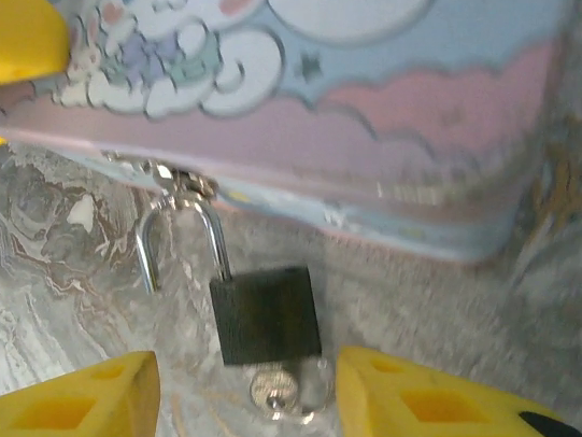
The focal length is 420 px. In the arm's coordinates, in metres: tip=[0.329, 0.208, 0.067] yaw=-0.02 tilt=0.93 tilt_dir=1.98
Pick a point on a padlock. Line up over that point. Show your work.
Padlock: pixel (265, 311)
Spot straight below the gripper: (309, 369)
Offset right in the image ≈ -0.008 m
Offset up in the image ≈ 0.017 m
Image right, in the arm's axes = (cos(yaw), sin(yaw)) = (cos(-0.02), sin(-0.02)) = (1.000, -0.020)
Image up, in the arm's axes = (-sin(yaw), cos(yaw)) = (0.020, 1.000)
Move = offset right × image right + offset up × image up = -0.008 × (1.000, -0.020) + 0.017 × (0.020, 1.000) = (-0.008, 0.017) m
Target = tip + move = (0.329, 0.208) + (-0.008, 0.017) = (0.321, 0.225) m
Distance to move = √((-0.008)² + 0.017²) = 0.019 m
Lined up before moving (within 0.02 m)? 0.019 < 0.02, so yes
